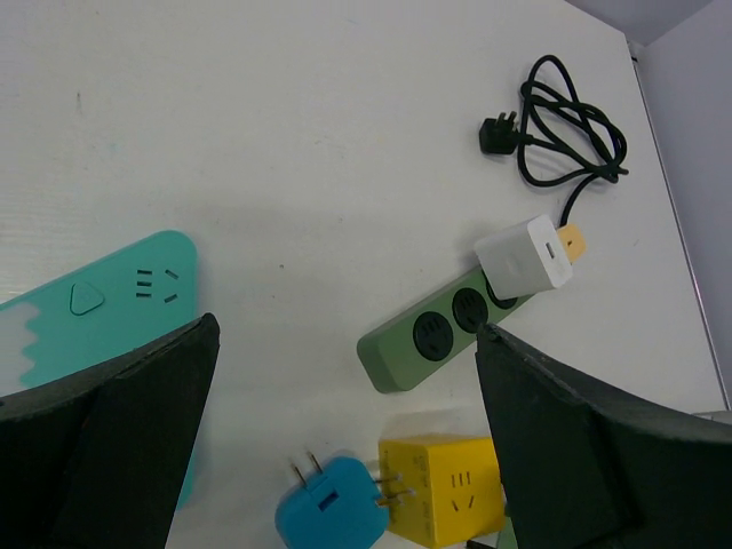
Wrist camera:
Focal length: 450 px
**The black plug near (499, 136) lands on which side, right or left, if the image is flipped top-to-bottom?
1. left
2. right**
2

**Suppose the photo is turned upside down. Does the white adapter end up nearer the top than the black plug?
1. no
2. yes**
2

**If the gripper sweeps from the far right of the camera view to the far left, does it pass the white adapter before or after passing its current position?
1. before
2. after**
1

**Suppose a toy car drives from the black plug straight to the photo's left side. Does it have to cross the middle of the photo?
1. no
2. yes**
2

